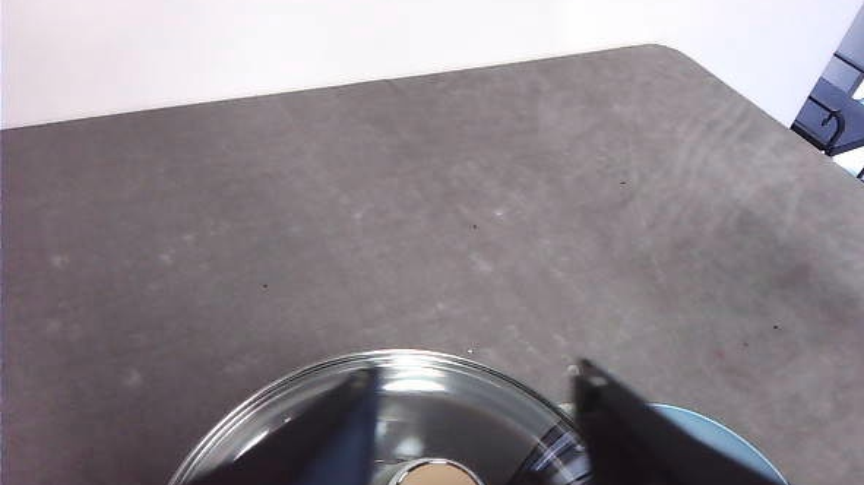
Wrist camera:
lateral and vertical TCP move to the lid at (426, 409) - Left 3.2 cm and down 16.1 cm
the lid at (426, 409) depth estimate - 40.3 cm
